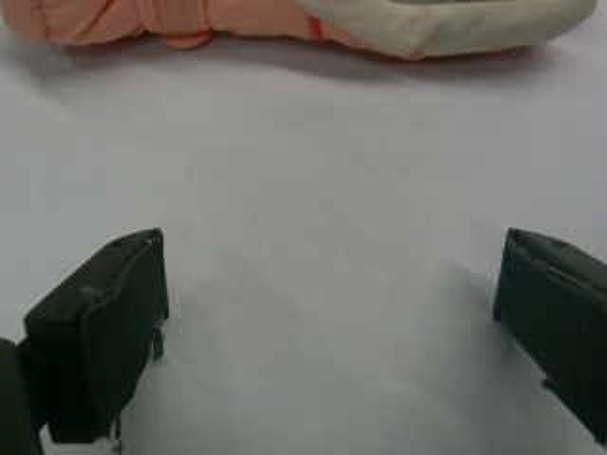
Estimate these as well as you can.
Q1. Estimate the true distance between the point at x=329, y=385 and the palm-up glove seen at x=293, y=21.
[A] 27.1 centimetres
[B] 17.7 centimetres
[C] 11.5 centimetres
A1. C

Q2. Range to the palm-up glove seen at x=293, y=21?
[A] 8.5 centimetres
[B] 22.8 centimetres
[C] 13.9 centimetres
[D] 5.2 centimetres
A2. C

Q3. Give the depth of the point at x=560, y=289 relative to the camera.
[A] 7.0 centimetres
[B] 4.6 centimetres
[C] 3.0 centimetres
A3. A

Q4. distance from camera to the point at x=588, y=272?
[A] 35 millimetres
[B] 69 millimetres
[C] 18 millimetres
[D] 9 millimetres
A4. B

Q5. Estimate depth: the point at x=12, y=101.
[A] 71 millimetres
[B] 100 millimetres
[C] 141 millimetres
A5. C

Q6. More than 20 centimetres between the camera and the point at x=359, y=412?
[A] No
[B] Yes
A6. A

